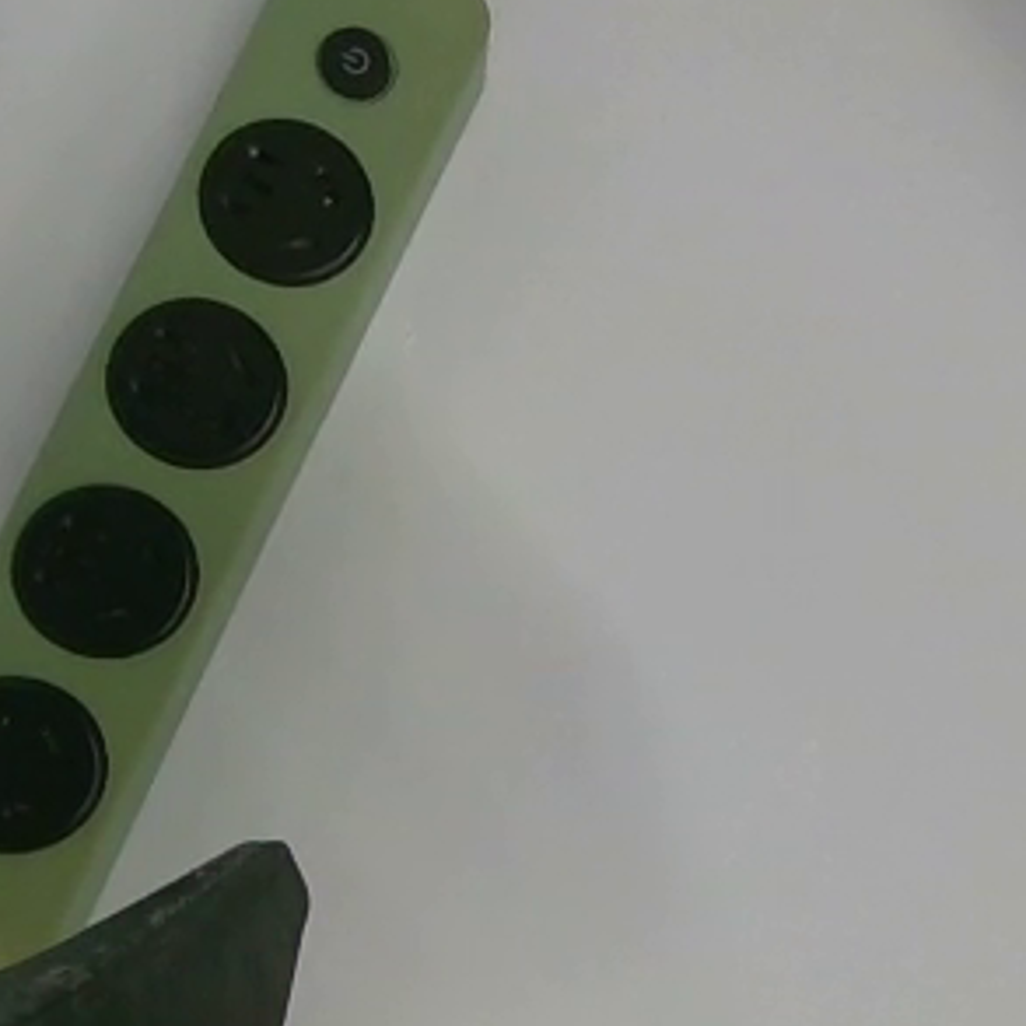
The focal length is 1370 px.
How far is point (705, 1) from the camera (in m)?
0.349
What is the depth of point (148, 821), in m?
0.317
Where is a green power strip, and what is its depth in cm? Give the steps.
Position in the image: (75, 656)
Edges: (62, 417), (270, 518)
Size in the image = sqrt((270 - 62)^2 + (518 - 417)^2) = 231 px
Real size: about 4.8 cm
Depth = focal length * real size / size in the image = 1370 * 4.8 / 231 = 28.5 cm
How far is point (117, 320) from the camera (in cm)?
29.4
